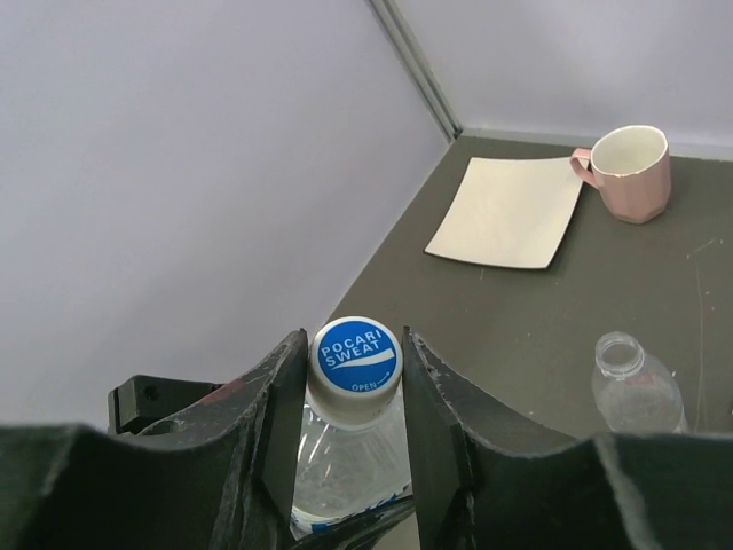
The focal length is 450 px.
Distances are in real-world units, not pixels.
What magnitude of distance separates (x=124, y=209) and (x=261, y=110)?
25.1cm

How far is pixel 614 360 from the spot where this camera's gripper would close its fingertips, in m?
0.260

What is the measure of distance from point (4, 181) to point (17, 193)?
0.018m

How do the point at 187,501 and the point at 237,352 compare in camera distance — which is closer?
the point at 187,501

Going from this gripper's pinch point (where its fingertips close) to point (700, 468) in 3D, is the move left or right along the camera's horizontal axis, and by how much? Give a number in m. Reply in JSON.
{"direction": "right", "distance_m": 0.028}

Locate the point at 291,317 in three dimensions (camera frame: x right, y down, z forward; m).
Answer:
(-0.140, 0.073, 0.843)

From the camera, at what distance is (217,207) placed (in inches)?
27.35

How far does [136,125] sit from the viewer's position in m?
0.595

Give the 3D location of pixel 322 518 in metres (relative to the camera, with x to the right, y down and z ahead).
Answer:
(-0.017, 0.092, 0.171)

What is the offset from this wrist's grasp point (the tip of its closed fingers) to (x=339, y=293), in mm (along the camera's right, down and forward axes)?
(-50, 10, 750)

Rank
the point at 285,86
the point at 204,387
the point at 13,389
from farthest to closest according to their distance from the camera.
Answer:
the point at 285,86
the point at 13,389
the point at 204,387

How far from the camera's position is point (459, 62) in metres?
0.790

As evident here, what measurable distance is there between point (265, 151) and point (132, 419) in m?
0.592

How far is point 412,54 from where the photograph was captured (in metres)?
0.820

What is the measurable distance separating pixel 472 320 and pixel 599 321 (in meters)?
0.171

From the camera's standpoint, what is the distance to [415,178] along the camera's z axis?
93.7 centimetres

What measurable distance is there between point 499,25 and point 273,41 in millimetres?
345

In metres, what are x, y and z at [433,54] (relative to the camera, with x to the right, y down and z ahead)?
(0.122, -0.409, 0.813)

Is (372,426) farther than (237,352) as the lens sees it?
No

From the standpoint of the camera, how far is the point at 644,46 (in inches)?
22.34

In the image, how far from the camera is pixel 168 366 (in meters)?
0.724

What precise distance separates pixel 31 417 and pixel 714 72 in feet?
3.269

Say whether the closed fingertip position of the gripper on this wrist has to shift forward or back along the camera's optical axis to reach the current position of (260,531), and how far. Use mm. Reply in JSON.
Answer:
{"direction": "back", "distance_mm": 71}

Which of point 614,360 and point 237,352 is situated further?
point 237,352

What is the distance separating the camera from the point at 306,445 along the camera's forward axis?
0.520 ft

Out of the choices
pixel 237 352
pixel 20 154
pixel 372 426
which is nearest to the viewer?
pixel 372 426

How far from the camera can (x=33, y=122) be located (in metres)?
0.526
